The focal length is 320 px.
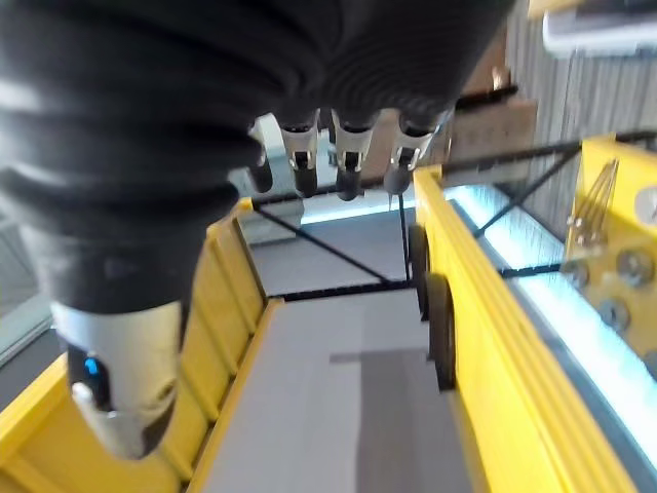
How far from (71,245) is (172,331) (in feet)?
0.164

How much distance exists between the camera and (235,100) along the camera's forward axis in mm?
65

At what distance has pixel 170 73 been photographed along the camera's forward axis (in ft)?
0.176

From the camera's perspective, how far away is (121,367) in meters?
0.103

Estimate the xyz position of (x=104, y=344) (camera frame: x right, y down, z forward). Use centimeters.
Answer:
(-6.6, 2.6, 10.2)

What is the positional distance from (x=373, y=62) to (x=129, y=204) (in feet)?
0.206

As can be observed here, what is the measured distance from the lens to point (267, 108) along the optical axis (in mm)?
73

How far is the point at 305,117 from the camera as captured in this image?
0.115m

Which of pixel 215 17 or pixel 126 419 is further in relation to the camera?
pixel 126 419

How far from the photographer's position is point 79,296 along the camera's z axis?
9.6cm

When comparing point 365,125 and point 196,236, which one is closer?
point 196,236

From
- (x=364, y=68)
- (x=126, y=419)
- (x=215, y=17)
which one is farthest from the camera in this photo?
(x=126, y=419)

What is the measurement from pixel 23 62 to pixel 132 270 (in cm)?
4.7

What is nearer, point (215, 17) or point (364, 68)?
point (215, 17)

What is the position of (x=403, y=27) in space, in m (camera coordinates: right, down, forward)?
(0.018, -0.048, 0.067)

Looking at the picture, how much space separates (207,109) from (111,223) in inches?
1.17

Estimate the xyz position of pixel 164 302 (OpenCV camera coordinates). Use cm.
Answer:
(-4.9, 1.4, 10.7)

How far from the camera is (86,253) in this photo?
7.2 centimetres

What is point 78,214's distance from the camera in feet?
0.206

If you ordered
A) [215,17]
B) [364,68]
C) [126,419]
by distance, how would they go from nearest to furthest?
[215,17] → [364,68] → [126,419]

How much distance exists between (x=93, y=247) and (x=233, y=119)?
40 mm

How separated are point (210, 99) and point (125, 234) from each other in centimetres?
3.3

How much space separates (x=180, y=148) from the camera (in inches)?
2.43
